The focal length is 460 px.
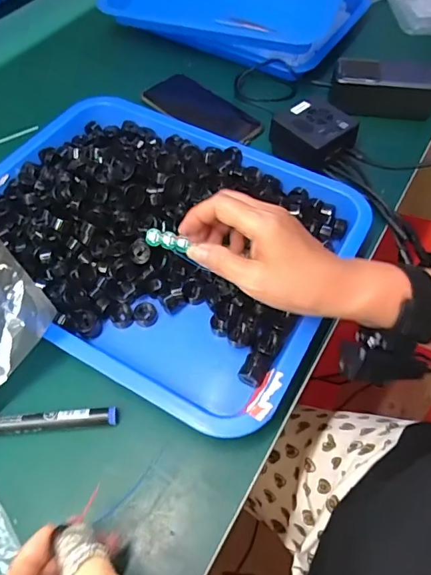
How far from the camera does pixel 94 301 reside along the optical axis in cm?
42.5

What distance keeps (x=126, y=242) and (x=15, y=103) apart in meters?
0.414

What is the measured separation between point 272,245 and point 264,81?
1.329 feet

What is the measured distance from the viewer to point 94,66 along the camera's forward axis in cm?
70.0

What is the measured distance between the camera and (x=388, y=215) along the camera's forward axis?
0.506 m

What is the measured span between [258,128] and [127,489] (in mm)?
440

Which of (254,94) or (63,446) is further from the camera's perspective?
(254,94)

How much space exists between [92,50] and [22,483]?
605 mm

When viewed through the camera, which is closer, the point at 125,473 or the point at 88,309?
the point at 125,473

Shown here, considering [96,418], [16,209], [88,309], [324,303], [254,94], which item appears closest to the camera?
[324,303]

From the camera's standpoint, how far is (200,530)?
34.2cm

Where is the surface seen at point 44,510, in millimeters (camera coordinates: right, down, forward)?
(-128, 167, 353)

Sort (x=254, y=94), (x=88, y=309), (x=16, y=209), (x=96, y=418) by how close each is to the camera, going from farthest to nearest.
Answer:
(x=254, y=94) > (x=16, y=209) > (x=88, y=309) > (x=96, y=418)

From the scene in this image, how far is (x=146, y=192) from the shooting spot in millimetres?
464

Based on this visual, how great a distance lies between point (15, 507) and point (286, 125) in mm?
452

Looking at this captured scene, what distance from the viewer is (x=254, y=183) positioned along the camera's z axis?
1.663ft

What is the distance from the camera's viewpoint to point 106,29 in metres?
0.670

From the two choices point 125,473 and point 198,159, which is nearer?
point 125,473

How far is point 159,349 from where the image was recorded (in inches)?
16.82

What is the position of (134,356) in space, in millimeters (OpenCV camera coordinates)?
(-74, 63, 424)

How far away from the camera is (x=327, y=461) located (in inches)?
21.00

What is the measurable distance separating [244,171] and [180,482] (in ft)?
1.070

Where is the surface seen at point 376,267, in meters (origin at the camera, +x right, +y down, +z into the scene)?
(0.128, -0.016, 0.363)
